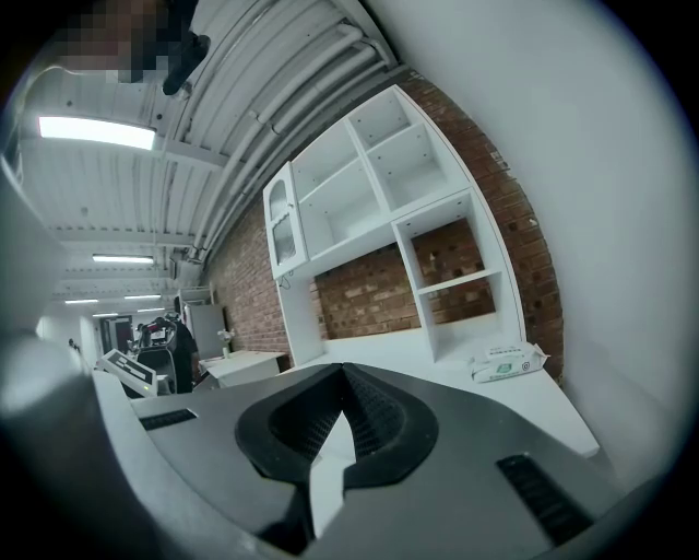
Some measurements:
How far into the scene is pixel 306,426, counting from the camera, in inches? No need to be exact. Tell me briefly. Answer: Its depth is about 3 inches.
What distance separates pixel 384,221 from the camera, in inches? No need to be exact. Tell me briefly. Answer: Maybe 21 inches.
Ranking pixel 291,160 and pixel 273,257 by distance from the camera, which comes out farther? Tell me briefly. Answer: Pixel 291,160 is farther.
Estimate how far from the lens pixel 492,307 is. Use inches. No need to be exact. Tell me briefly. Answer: About 23 inches from the camera.
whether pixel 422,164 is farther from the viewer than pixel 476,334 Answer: Yes
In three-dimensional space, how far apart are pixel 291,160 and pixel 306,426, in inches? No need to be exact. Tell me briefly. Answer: Just about 70 inches.
